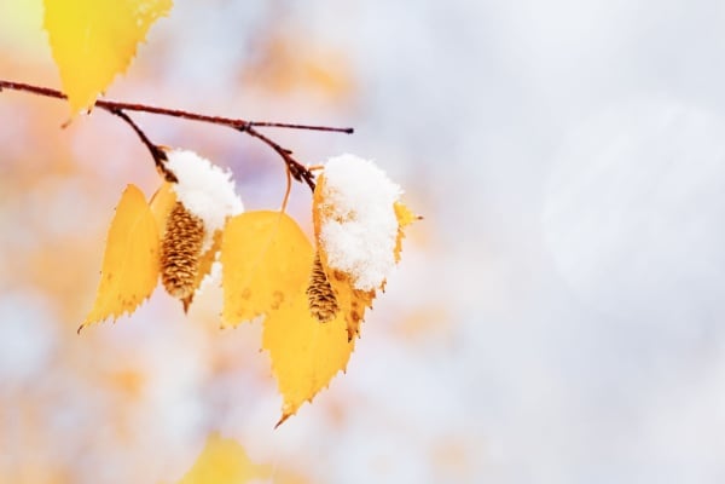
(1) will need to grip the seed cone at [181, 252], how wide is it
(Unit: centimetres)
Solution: ~1.0 cm
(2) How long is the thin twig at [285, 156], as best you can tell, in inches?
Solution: ~0.9 in
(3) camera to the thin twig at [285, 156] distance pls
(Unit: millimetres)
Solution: ~298 mm
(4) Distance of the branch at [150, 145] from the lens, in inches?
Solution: ~12.0 in
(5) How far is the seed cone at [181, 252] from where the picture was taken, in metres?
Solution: ~0.303 m
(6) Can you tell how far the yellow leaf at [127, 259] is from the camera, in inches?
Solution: ~11.6 in
